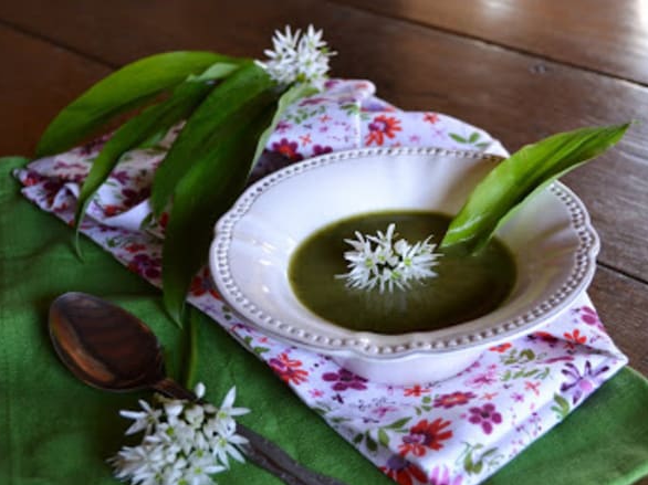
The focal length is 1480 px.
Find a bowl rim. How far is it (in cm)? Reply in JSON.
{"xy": [408, 339], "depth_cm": 76.0}
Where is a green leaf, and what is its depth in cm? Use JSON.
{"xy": [210, 196], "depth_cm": 94.0}
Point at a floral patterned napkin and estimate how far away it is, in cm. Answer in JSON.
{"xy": [347, 402], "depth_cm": 81.2}
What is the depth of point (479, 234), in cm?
86.9
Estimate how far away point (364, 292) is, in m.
0.834
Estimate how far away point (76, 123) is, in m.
1.061
